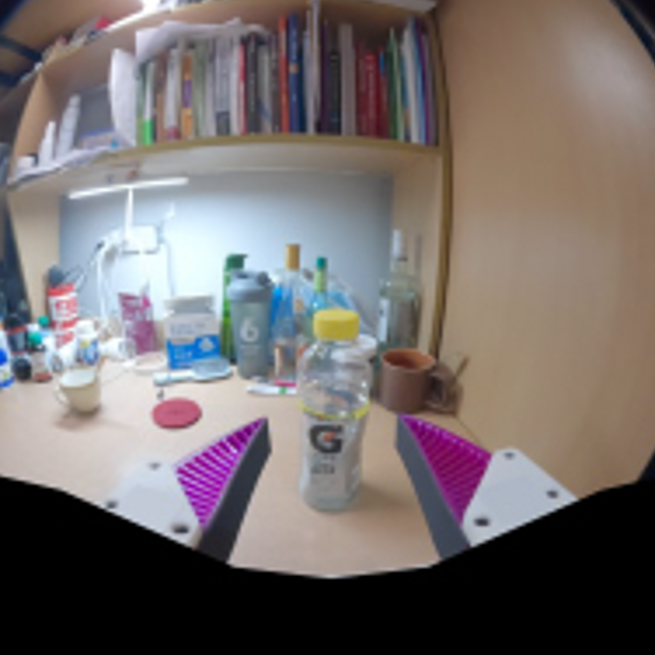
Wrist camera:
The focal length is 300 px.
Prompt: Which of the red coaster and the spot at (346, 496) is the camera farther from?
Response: the red coaster

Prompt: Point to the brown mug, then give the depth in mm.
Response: (409, 374), 514 mm

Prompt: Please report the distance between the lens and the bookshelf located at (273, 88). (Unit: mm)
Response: roughly 426 mm

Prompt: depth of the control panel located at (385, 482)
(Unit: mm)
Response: not found

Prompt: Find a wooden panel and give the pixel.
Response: (587, 228)

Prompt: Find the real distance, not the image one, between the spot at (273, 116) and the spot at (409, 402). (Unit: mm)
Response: roughly 579 mm

